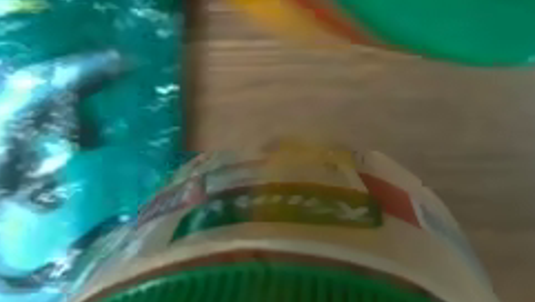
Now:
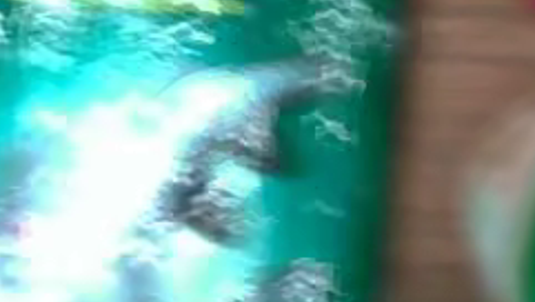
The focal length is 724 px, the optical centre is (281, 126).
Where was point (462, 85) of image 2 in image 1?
[242, 57]
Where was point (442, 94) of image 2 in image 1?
[226, 65]
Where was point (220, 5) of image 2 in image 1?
[21, 4]
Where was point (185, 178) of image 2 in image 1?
[6, 157]
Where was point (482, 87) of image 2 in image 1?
[259, 57]
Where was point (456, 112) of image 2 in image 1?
[239, 79]
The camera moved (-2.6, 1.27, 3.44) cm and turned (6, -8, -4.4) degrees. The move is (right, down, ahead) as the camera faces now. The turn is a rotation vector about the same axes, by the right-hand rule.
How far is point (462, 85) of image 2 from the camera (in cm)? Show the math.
Same point in image 1: (242, 57)
Lens distortion: small
Without the rotation = (242, 57) rotated by (-6, 8, 4.4) degrees = (346, 134)
Parallax in x = 346 - 462 = -116 px
Pixels from centre = 346 - 281 = 65 px
Depth = (focal length * move right - pixels from centre * move ahead) / parallax = (724 * (-2.6) - 65 * 3.44) / (-116) = (-1882.4 - 223.6) / (-116) = -2106 / (-116) = 18.2 cm
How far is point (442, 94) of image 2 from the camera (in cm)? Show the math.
Same point in image 1: (226, 65)
Lens distortion: small
Without the rotation = (226, 65) rotated by (-6, 8, 4.4) degrees = (329, 141)
Parallax in x = 329 - 442 = -113 px
Pixels from centre = 329 - 281 = 48 px
Depth = (focal length * move right - pixels from centre * move ahead) / parallax = (724 * (-2.6) - 48 * 3.44) / (-113) = (-1882.4 - 165.12) / (-113) = -2047.52 / (-113) = 18.1 cm
